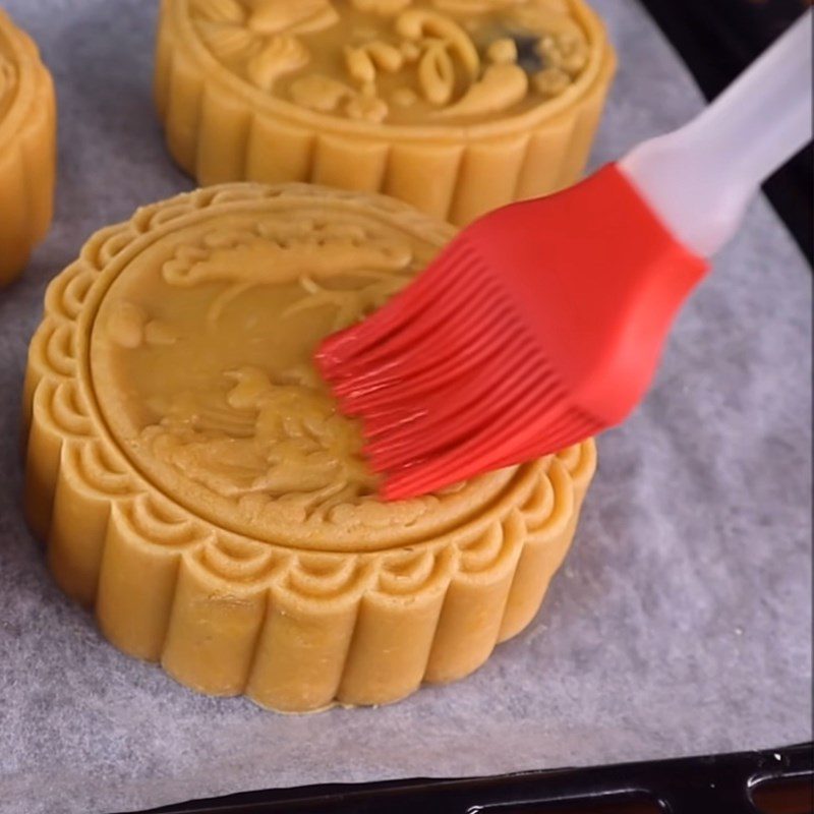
Depth reading at the golden brown mooncake @ (265, 461) (centimetres)? Roughly is fine. About 30 centimetres.
Which lies at a shorter distance from the camera: the spot at pixel (369, 166) or the spot at pixel (62, 428)? The spot at pixel (62, 428).
Calculate the distance from the golden brown mooncake @ (265, 461) to the red silicone brush head @ (515, 337). Measure in centimetres. Roughly is fine. About 4 centimetres.
Tell me how far into the scene the red silicone brush head @ (515, 337) sits, measured from the camera. Measure in centimetres. Roughly is fine. About 28 centimetres.
What distance separates the spot at pixel (341, 699) from the spot at pixel (546, 513) (centimetres)? Roughly is fine. About 4 centimetres.
Let me know the depth of the spot at pixel (341, 699). Measure in centimetres. Roughly is fine. About 31 centimetres.
how far away is the spot at pixel (546, 513) from the camera in this shot
Measure in centimetres. Roughly is fine. About 31 centimetres.
